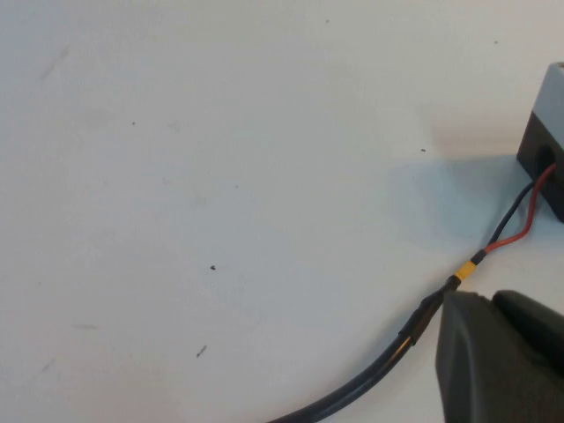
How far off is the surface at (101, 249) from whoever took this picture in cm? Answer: 33.3
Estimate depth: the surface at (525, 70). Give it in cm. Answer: 42.8
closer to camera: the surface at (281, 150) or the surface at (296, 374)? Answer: surface at (296, 374)
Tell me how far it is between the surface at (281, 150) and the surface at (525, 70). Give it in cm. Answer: 20.9
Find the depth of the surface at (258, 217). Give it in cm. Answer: 33.8
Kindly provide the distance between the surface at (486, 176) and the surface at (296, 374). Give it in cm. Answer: 17.9
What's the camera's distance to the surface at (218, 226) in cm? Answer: 33.6
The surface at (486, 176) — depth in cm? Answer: 34.1
